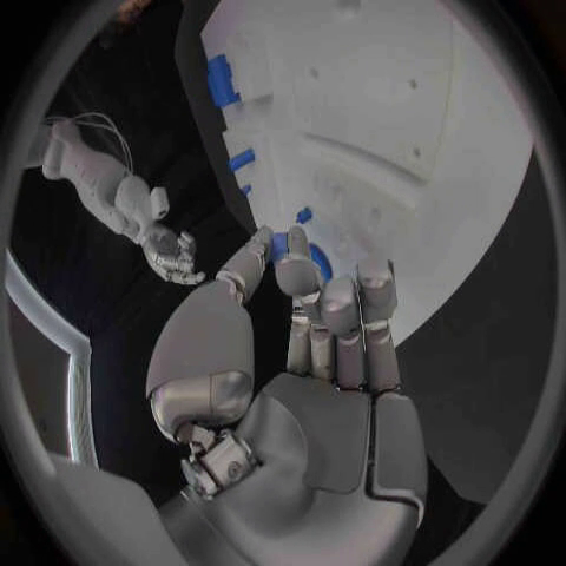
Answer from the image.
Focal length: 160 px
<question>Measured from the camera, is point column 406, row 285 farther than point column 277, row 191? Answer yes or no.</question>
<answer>No</answer>
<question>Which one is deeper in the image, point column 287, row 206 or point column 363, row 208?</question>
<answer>Point column 287, row 206</answer>
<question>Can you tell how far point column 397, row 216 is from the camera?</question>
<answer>Roughly 3.6 inches</answer>
